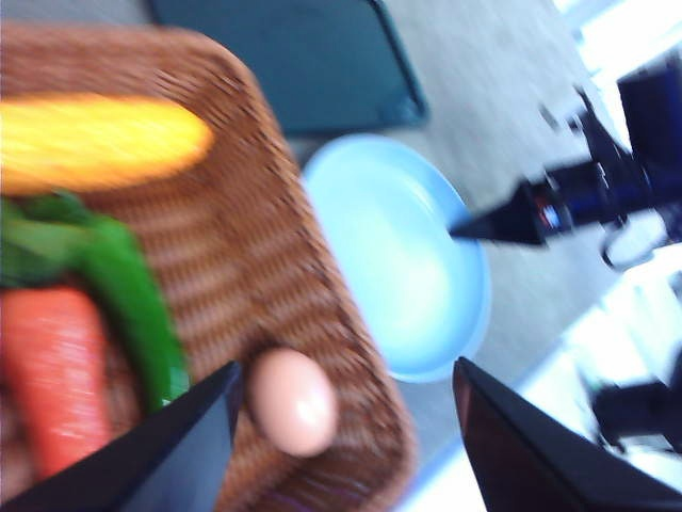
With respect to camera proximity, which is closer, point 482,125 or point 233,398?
point 233,398

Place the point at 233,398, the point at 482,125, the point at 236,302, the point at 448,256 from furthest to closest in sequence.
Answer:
the point at 482,125, the point at 448,256, the point at 236,302, the point at 233,398

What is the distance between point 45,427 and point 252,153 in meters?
0.178

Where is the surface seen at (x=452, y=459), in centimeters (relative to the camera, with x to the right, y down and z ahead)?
(7.8, 16.2, 38.7)

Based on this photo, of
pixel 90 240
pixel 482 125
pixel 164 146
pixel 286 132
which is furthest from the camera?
pixel 482 125

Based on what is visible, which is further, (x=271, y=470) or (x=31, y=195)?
(x=271, y=470)

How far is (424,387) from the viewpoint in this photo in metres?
0.391

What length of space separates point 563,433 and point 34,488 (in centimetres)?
8.6

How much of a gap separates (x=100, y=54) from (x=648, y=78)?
341mm

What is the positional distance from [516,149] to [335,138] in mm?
302

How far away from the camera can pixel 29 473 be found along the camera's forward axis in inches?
8.30

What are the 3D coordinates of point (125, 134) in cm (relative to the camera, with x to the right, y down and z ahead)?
(-11.6, -6.1, 24.7)

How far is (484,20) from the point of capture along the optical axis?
69.3 centimetres

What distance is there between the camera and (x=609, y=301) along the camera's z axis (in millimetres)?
638

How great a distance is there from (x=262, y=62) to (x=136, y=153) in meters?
0.179

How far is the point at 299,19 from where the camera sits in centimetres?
44.0

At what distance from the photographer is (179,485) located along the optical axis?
0.088 m

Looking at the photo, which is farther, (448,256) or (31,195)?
(448,256)

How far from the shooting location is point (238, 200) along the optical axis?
0.304m

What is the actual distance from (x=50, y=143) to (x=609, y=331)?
618 millimetres

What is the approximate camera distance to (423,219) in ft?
1.507

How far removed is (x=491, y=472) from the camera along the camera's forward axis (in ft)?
0.331

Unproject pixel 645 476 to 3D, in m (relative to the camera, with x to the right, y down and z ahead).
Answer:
(0.045, 0.034, 0.074)
